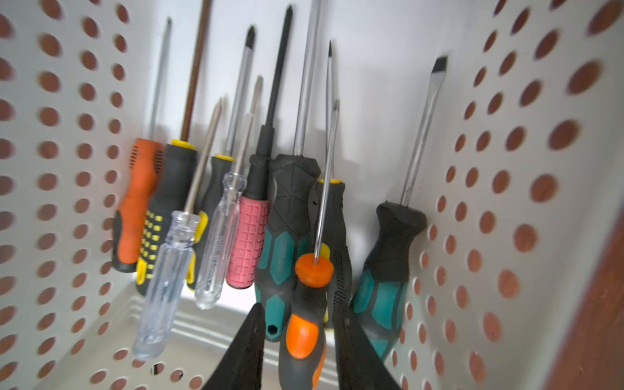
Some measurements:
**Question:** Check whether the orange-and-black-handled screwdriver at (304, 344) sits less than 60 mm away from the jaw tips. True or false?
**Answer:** True

